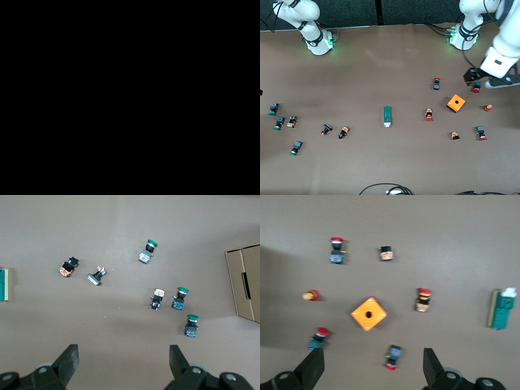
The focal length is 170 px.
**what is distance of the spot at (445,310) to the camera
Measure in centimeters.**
The camera's distance to the spot at (445,310) comes out to 56.9 cm.

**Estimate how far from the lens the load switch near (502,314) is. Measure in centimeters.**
The load switch near (502,314) is at a depth of 53.9 cm.

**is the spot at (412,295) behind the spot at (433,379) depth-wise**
Yes.

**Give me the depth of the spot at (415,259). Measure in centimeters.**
The spot at (415,259) is at a depth of 55.2 cm.

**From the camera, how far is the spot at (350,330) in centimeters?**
Seen from the camera, the spot at (350,330) lies at a depth of 57.7 cm.

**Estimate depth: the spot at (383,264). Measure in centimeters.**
The z-distance from the camera to the spot at (383,264) is 55.4 cm.

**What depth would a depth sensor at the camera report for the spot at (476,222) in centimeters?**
The distance from the camera to the spot at (476,222) is 54.1 cm.

